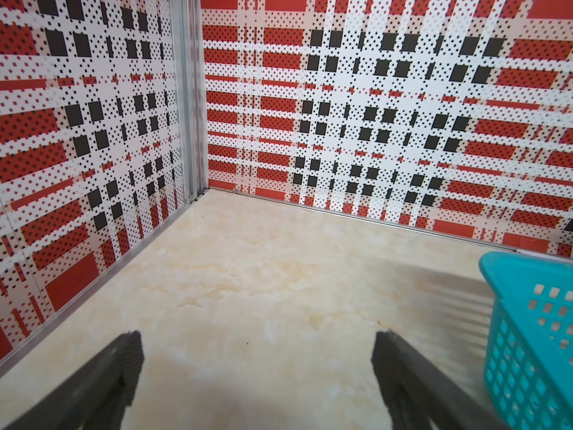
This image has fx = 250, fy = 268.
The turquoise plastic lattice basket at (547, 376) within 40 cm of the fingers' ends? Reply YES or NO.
YES
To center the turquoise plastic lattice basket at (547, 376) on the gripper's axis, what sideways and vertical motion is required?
16.1 cm right, 5.4 cm down
